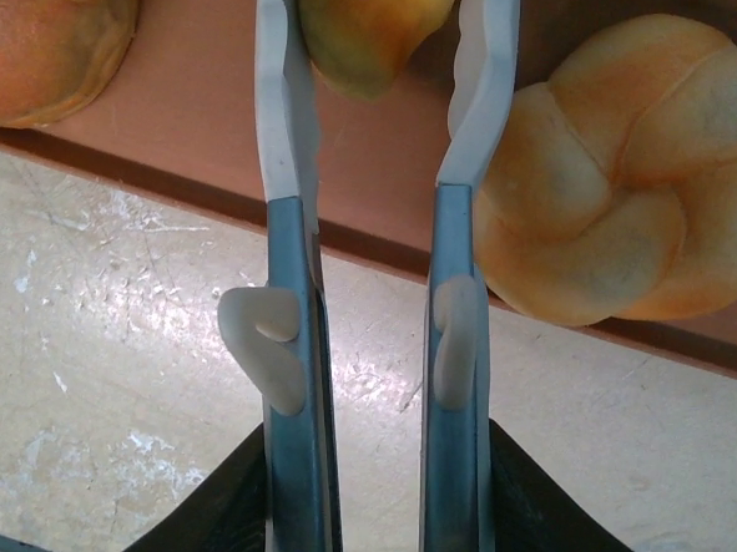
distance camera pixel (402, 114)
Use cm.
16.5 cm
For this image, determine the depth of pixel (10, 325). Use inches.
7.9 in
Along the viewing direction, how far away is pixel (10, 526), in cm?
22.5 cm
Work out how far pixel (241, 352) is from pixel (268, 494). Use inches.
1.0 in
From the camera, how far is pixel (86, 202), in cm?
18.6 cm
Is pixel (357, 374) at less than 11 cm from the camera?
no
